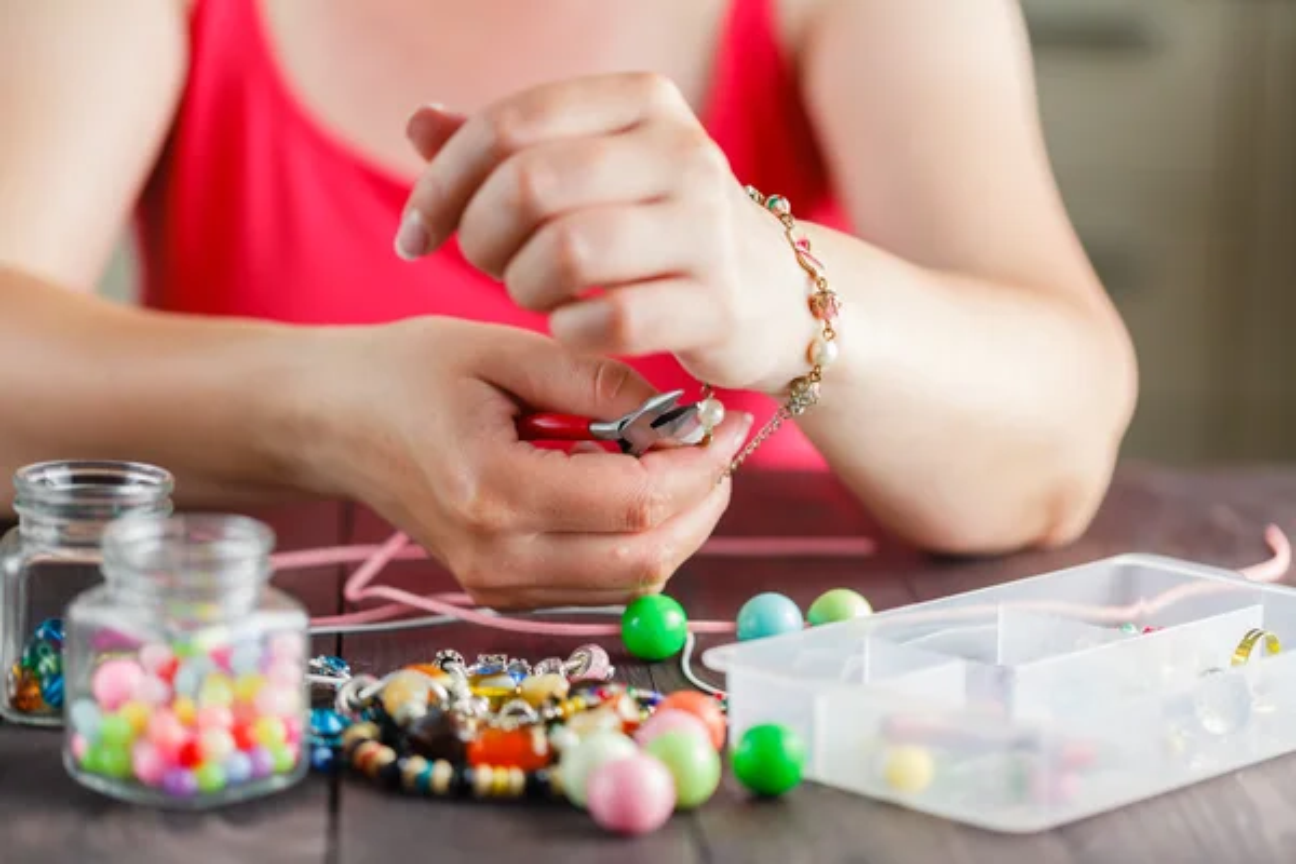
* **physical length of the orange bead at column 510, row 748:** 20 mm
* **the pink bead at column 631, row 795 z-depth:** 680 mm
* **object width the pink bead at column 631, row 795:** 21 mm
